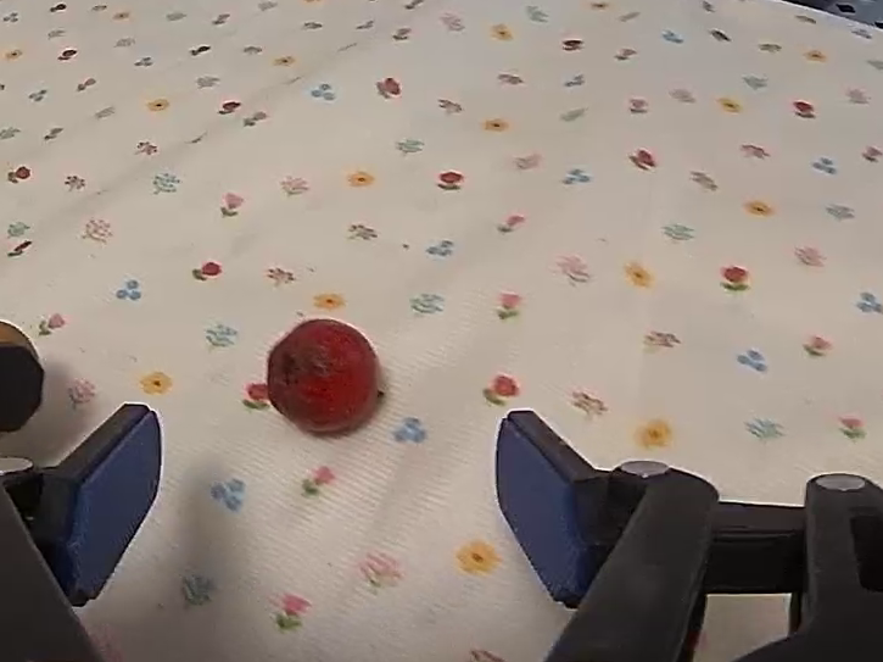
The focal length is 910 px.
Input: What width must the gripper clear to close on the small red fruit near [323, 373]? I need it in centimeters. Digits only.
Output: 2.4
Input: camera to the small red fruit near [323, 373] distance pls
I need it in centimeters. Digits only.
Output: 18.6
